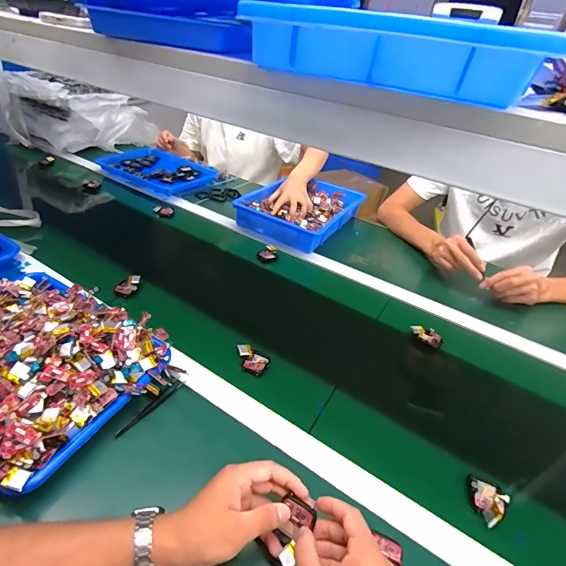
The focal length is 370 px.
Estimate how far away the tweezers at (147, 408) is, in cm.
50.4
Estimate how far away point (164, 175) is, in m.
1.179
